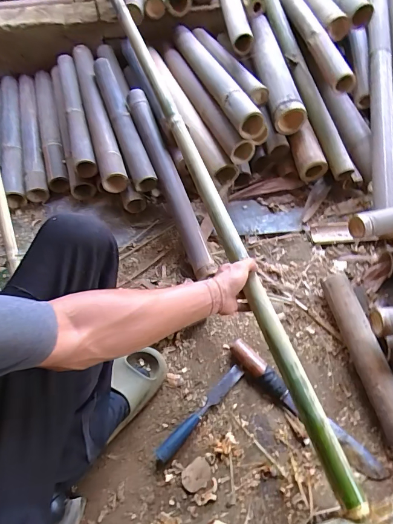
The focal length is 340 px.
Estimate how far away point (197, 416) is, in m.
0.657
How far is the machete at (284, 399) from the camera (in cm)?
65.9
